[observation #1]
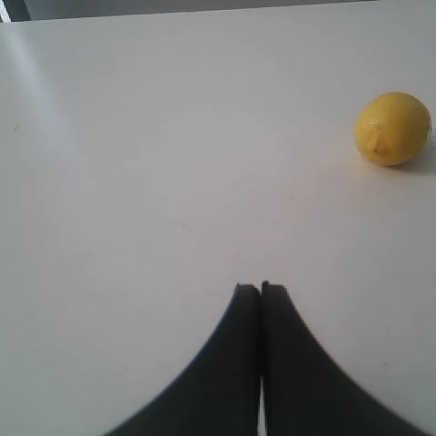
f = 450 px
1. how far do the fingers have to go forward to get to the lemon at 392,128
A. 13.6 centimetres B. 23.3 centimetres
B. 23.3 centimetres
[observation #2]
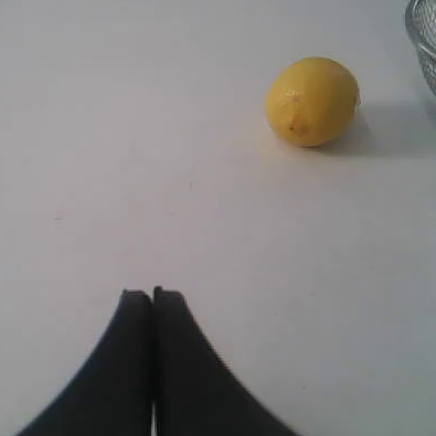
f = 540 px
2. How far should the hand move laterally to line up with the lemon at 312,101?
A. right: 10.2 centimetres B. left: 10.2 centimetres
A. right: 10.2 centimetres
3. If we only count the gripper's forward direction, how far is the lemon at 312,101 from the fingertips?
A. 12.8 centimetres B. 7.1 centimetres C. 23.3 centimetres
C. 23.3 centimetres
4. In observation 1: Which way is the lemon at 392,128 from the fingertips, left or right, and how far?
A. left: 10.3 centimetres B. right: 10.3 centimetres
B. right: 10.3 centimetres
